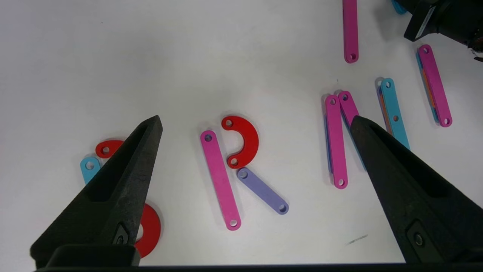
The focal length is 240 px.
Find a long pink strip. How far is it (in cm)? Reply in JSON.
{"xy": [333, 104], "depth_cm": 33.7}
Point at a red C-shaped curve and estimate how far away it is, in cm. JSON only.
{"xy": [234, 123], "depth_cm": 31.5}
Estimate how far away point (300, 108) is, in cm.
33.6
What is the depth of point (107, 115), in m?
0.293
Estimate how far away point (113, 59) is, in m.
0.295
